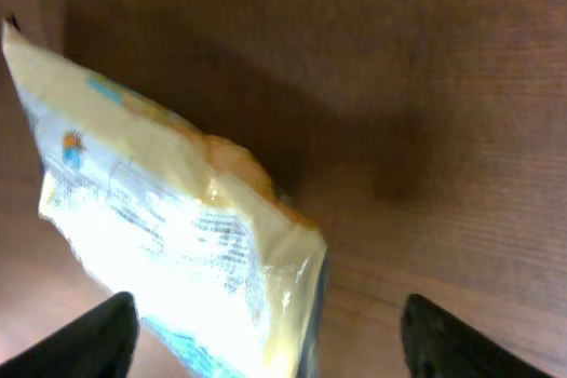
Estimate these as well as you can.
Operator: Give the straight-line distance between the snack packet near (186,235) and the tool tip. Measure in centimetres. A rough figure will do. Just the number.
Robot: 4
